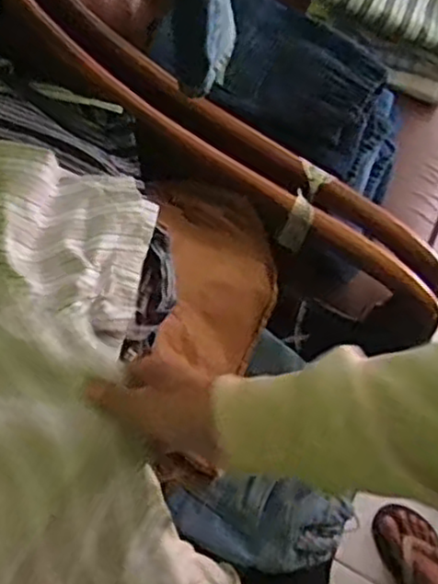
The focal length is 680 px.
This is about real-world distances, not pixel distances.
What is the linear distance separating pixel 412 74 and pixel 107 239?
67.4 centimetres

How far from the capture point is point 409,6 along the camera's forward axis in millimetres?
978

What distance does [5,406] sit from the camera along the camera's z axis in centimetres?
48.7

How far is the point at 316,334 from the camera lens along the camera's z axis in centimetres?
83.4

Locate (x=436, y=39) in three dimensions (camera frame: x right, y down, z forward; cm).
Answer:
(31.5, -37.1, 100.0)

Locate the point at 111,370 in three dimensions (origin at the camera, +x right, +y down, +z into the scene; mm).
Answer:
(-79, 55, 506)

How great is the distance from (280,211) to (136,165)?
0.533 feet

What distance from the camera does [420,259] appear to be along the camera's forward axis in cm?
76.4

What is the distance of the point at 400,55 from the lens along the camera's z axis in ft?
3.40

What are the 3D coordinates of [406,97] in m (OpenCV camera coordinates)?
(0.282, -0.298, 1.052)

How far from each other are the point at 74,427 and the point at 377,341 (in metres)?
0.44

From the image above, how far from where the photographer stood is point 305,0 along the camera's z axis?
1341 millimetres

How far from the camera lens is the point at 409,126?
1.05 m

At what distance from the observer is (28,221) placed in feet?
1.75

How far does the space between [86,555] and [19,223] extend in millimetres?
256

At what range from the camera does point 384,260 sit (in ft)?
2.41

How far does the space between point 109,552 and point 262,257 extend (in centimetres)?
33.1
